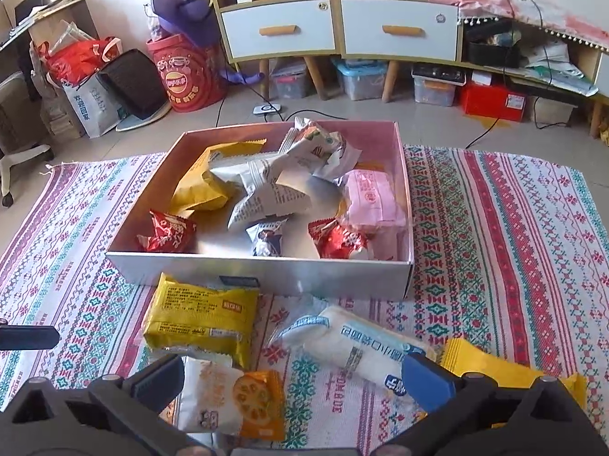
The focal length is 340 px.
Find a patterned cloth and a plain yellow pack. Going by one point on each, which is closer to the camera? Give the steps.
Patterned cloth: at (519, 273), depth ≈ 24.7 cm
Plain yellow pack: at (185, 316), depth ≈ 22.4 cm
Depths: 22.4 < 24.7
Closer to the camera: plain yellow pack
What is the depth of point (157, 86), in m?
1.257
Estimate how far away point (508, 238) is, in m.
0.272
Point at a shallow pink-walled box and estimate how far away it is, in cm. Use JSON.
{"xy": [221, 258], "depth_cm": 24.1}
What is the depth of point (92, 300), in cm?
30.1
